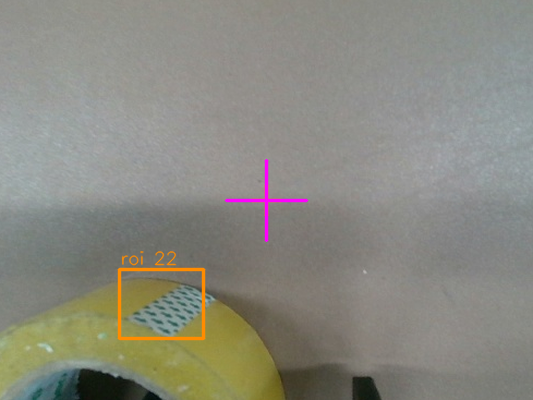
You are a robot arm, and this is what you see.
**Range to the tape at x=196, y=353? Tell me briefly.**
It's roughly 4.8 in from the lens.

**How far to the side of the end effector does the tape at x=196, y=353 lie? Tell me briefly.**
Close to 0.7 in left.

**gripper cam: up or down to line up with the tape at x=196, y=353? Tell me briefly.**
I'd say up.

